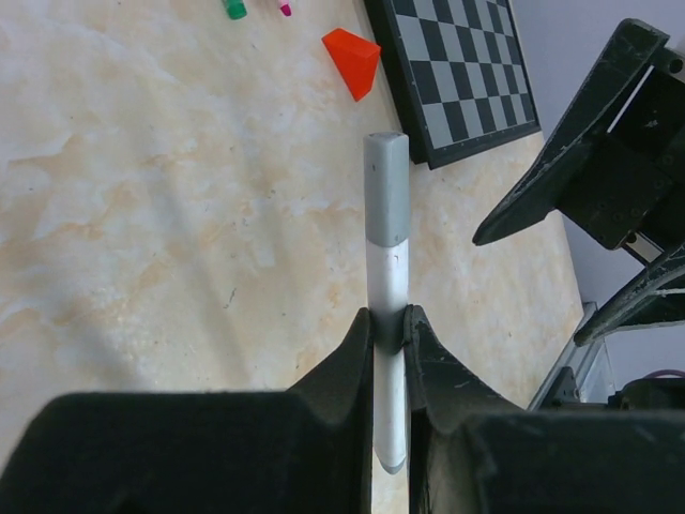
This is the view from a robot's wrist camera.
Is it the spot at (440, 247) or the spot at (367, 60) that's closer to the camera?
spot at (367, 60)
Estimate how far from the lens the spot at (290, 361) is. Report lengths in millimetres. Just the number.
259
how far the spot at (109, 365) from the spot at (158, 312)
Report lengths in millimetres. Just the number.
29
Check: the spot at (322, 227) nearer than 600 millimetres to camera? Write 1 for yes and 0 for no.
1
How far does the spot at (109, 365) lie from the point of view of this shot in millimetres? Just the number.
193
